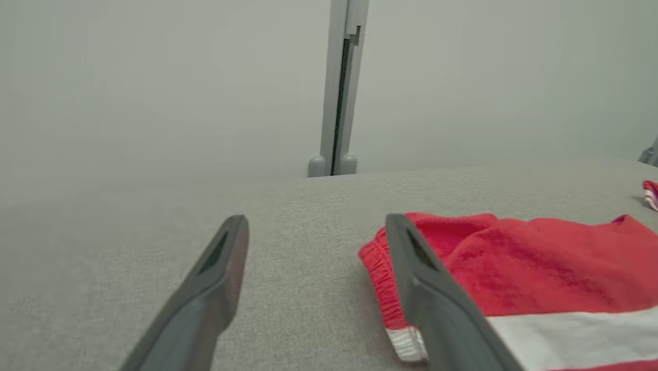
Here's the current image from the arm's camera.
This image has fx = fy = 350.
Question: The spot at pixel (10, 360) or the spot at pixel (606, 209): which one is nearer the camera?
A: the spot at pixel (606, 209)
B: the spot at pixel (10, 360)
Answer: B

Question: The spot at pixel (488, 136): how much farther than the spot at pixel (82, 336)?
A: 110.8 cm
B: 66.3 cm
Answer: B

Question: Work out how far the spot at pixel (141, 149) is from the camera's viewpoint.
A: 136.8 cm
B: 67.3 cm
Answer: B

